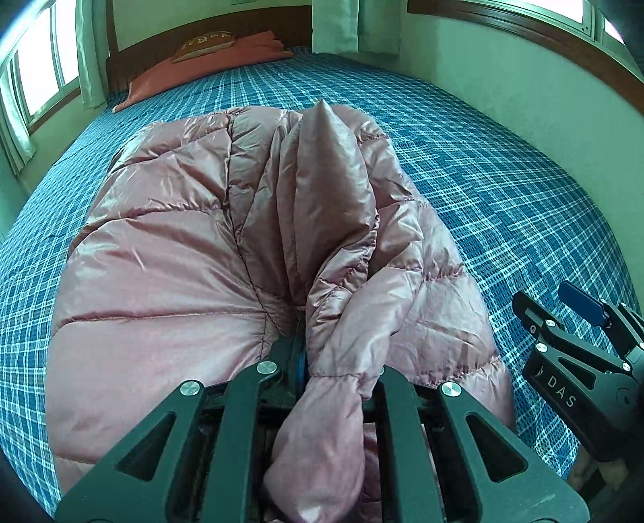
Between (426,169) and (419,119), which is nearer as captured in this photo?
(426,169)

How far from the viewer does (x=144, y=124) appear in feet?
1.554

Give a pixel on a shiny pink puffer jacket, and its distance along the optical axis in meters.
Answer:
(181, 250), 0.140 meters

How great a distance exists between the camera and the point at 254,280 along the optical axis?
0.477 feet

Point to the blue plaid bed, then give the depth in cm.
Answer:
(483, 160), 29.9 cm

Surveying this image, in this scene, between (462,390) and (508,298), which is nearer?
(462,390)

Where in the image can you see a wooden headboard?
(209,28)

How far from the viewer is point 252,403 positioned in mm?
60

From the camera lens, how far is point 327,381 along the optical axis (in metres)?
0.070

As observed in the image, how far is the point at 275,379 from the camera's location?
0.075m

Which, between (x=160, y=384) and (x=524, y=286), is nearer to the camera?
(x=160, y=384)

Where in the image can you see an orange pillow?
[201,60]

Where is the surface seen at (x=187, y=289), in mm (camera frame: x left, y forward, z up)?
(79, 132, -16)

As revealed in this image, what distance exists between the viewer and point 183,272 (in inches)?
5.34

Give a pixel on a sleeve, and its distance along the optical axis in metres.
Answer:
[342,305], 0.094 metres

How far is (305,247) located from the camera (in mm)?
121

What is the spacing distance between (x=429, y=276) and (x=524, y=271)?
0.520ft

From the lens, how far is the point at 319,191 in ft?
0.372

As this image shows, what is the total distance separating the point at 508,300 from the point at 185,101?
857 mm

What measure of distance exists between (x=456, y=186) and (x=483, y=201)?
1.46 inches

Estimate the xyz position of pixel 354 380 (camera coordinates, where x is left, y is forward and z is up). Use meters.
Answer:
(-0.010, 0.069, -0.035)

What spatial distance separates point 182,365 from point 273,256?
0.080m
